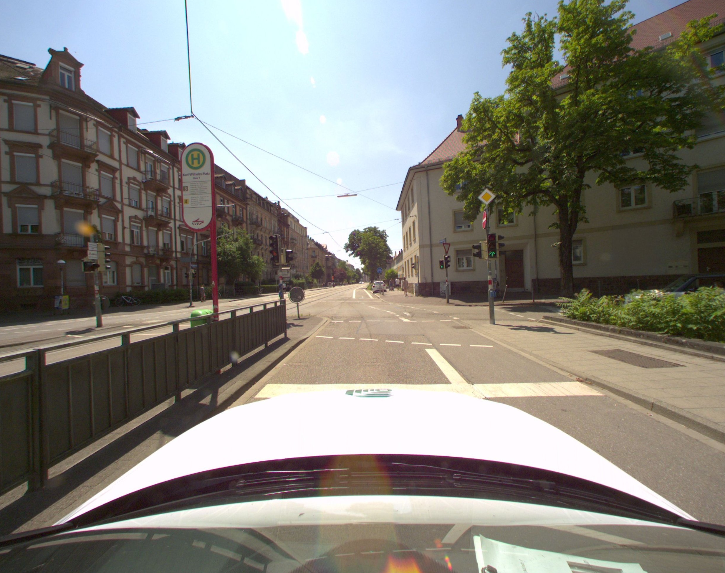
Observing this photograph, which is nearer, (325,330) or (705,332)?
(705,332)

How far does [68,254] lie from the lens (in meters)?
21.5

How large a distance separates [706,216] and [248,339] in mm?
21712

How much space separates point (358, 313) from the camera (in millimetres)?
13603

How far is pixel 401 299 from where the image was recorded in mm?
22654

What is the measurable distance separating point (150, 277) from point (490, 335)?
1292 inches

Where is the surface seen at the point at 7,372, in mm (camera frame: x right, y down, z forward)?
(-6703, 1597, 5486)

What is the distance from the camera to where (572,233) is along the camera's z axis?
1829 cm

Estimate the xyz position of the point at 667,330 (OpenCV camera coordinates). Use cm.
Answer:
(625, 90, 581)

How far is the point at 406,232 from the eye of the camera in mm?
31115

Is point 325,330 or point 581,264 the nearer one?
point 325,330

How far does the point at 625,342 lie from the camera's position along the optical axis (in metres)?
6.13

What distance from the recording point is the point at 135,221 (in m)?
27.1

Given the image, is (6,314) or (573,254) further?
(6,314)

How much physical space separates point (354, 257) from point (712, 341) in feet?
206

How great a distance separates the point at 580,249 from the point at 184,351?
22606 mm

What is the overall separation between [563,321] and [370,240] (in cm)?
4423

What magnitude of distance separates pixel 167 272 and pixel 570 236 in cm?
3658

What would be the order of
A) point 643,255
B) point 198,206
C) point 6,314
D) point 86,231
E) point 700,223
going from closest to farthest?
point 198,206
point 700,223
point 643,255
point 6,314
point 86,231

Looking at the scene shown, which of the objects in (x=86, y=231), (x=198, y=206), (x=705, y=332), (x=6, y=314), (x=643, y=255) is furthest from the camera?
(x=86, y=231)

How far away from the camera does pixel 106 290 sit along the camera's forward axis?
23851mm

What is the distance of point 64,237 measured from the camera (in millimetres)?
20684

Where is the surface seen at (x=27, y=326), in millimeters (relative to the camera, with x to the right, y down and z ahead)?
(-15803, 1842, 13651)
